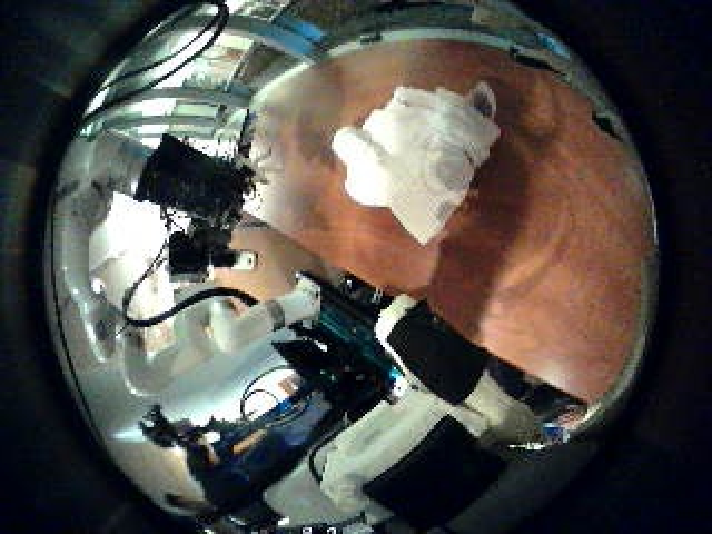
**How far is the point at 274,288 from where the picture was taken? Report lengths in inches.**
87.6 inches

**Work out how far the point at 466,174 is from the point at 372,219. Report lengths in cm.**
18.7 centimeters

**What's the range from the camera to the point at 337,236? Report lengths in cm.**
38.8 centimeters

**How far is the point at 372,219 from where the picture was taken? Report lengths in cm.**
32.5 centimeters

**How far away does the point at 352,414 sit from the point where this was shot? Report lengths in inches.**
13.5 inches

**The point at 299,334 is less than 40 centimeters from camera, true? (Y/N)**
N

